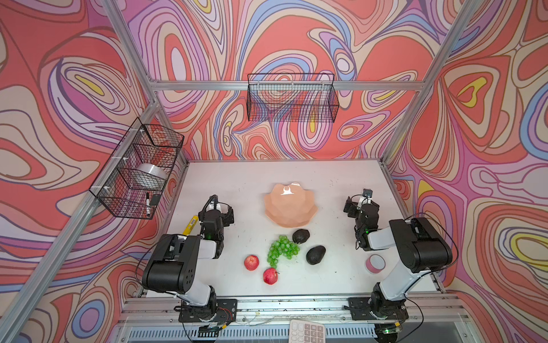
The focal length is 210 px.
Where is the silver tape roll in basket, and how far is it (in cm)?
(155, 173), 74.9 cm
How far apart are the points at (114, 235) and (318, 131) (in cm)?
100.9
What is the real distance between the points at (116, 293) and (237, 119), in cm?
86.1
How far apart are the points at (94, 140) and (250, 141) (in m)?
0.683
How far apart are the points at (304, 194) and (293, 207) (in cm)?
8.7
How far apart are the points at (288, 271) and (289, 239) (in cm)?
12.5
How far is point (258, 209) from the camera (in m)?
1.028
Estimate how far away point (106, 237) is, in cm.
69.1
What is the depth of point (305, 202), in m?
1.024
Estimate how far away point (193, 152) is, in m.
1.222
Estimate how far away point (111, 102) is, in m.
0.718
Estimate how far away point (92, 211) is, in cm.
60.4
